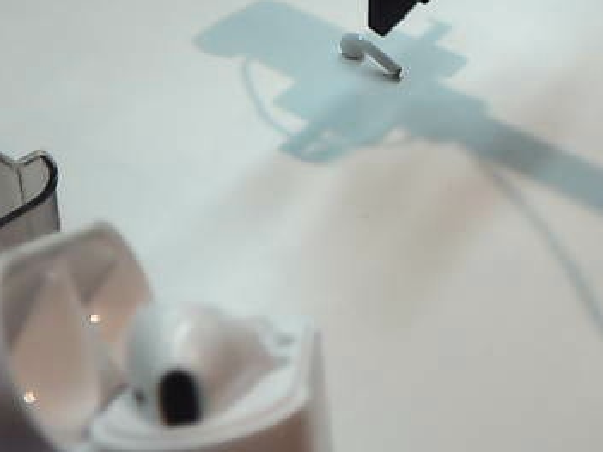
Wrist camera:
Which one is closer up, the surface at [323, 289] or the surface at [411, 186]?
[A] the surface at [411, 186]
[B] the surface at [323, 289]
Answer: B
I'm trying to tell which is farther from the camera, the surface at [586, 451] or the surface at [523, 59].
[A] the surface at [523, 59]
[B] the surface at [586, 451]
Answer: A
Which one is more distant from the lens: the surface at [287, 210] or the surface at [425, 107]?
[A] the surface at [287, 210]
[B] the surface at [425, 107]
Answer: B
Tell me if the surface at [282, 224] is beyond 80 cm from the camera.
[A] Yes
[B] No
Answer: B
